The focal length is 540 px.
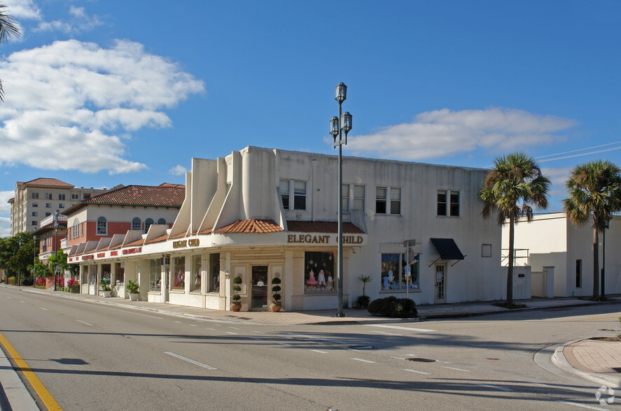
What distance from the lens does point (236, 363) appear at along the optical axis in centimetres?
1062

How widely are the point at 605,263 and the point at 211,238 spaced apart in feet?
86.8

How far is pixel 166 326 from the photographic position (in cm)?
1847

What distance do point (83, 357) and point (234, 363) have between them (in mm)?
3366

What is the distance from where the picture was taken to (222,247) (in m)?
24.3

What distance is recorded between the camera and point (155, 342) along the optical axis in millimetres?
13945

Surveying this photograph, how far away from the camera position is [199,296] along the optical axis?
28031 millimetres

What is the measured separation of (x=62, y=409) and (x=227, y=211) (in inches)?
701

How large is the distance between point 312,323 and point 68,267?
155 ft

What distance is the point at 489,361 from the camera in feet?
37.8

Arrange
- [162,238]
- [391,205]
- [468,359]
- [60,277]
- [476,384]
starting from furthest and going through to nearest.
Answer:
[60,277] > [162,238] > [391,205] > [468,359] > [476,384]

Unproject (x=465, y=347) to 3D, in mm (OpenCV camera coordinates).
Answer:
(3918, 3591, 13547)

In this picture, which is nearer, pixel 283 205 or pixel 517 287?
pixel 283 205

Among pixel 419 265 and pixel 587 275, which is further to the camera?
pixel 587 275

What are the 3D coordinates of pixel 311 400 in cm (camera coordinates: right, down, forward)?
(1, 277, 763)

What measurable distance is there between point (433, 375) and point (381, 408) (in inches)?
115

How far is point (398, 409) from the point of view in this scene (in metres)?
7.18

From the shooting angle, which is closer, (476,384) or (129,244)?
(476,384)

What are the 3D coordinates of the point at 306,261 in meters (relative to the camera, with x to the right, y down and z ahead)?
(-0.16, 2.61, 24.89)

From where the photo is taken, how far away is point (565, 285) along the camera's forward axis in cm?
3256

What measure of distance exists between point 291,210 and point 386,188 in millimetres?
5249

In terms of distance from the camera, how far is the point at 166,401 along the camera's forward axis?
7512 millimetres

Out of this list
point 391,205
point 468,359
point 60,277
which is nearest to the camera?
point 468,359
